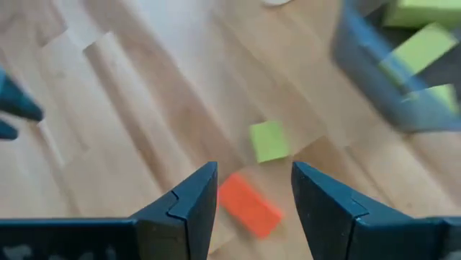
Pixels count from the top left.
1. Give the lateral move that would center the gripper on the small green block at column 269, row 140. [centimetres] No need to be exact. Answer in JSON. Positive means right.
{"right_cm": 2}
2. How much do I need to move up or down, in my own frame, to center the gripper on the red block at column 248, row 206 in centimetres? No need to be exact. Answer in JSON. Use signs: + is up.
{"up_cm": -8}
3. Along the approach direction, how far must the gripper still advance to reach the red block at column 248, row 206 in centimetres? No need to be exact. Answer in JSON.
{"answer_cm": 8}
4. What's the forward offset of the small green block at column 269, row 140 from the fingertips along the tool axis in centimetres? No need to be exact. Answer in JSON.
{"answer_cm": 11}
